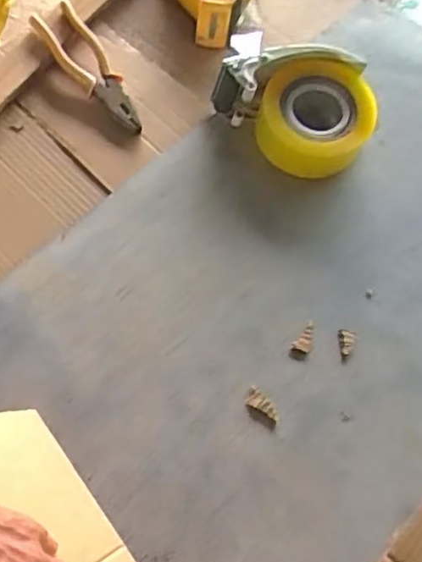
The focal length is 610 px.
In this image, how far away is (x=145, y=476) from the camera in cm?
56.3

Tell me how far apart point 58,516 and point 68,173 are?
1.287 feet

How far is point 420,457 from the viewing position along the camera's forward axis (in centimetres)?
60.6

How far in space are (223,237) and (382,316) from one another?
18.6 cm

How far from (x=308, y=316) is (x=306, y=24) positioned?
40.4 centimetres

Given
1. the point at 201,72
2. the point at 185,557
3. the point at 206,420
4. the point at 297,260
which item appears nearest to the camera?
the point at 185,557

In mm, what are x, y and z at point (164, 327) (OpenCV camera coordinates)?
(-48, 48, 620)

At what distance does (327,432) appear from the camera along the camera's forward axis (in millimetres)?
609

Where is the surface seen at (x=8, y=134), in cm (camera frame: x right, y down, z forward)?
(-23.6, -16.9, 71.4)

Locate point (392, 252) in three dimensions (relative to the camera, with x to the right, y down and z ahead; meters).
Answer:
(0.192, -0.026, 0.701)

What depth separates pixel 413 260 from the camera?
698 millimetres

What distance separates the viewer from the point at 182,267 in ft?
2.152

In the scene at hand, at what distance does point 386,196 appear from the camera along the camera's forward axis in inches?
28.56

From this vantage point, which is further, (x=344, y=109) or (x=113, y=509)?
(x=344, y=109)

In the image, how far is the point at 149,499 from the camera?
0.556m

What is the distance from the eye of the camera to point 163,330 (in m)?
0.617

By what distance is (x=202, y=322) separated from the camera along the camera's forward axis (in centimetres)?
62.8

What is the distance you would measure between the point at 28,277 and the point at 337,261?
0.329 meters

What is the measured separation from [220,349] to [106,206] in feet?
0.670

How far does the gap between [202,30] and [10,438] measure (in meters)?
0.530

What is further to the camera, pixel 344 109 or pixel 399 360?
pixel 344 109

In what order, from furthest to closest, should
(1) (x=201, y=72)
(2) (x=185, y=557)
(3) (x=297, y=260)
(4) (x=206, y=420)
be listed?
(1) (x=201, y=72) → (3) (x=297, y=260) → (4) (x=206, y=420) → (2) (x=185, y=557)

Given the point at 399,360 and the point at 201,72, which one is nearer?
the point at 399,360
